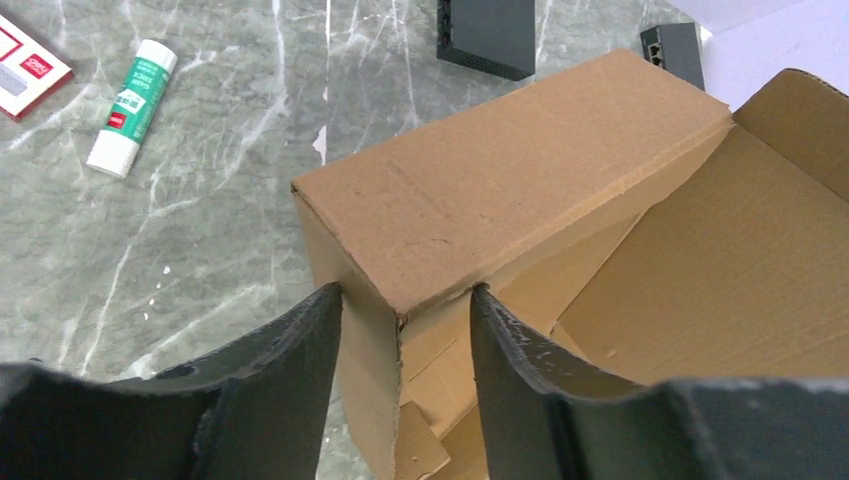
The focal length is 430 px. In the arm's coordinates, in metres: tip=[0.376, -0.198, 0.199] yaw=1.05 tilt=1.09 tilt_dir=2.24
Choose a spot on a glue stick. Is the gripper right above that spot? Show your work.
Glue stick: pixel (110, 157)
Going straight down, the gripper lands at: (405, 293)
Offset right in the image ≈ -0.091 m
Offset up in the image ≈ 0.071 m
Image right, in the arm's axes = (cos(yaw), sin(yaw)) = (cos(1.05), sin(1.05)) = (0.498, 0.867)
Image up, in the arm's axes = (-sin(yaw), cos(yaw)) = (-0.867, 0.498)
Move = offset right × image right + offset up × image up = -0.091 × (0.498, 0.867) + 0.071 × (-0.867, 0.498) = (-0.107, -0.044) m
Target = tip + move = (0.376, -0.198) + (-0.107, -0.044) = (0.269, -0.242) m
Distance to move = √((-0.107)² + (-0.044)²) = 0.116 m
Lined up (within 0.02 m)? 0.116 ≥ 0.02, so no
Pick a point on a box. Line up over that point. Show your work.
Box: pixel (503, 199)
Going straight down, the gripper lands at: (405, 293)
Offset right in the image ≈ 0.022 m
Offset up in the image ≈ 0.032 m
Image right, in the arm's axes = (cos(yaw), sin(yaw)) = (cos(1.05), sin(1.05)) = (0.498, 0.867)
Image up, in the arm's axes = (-sin(yaw), cos(yaw)) = (-0.867, 0.498)
Move = offset right × image right + offset up × image up = 0.022 × (0.498, 0.867) + 0.032 × (-0.867, 0.498) = (-0.017, 0.035) m
Target = tip + move = (0.376, -0.198) + (-0.017, 0.035) = (0.359, -0.163) m
Distance to move = √((-0.017)² + 0.035²) = 0.039 m
Lined up before moving (within 0.02 m)? 0.039 ≥ 0.02, so no
